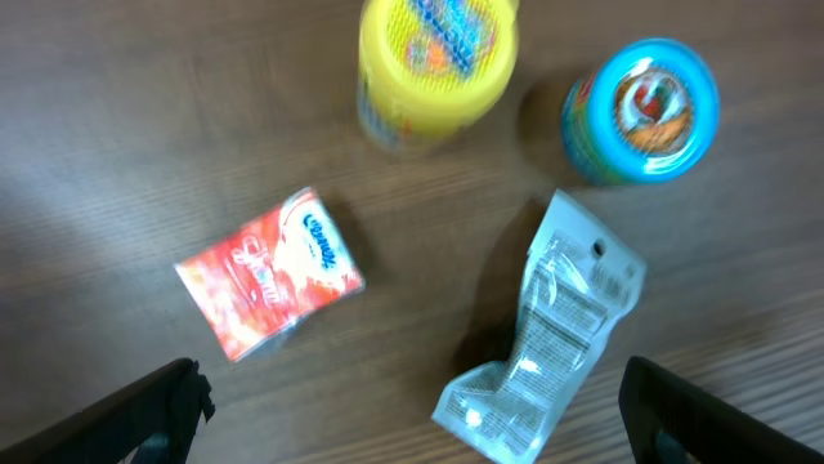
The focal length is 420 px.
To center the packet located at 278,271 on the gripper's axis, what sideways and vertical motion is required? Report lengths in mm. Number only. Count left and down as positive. +61, +28
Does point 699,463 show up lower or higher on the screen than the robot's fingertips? lower
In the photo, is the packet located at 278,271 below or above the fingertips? above
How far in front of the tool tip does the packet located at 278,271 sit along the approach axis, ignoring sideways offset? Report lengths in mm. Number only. 94
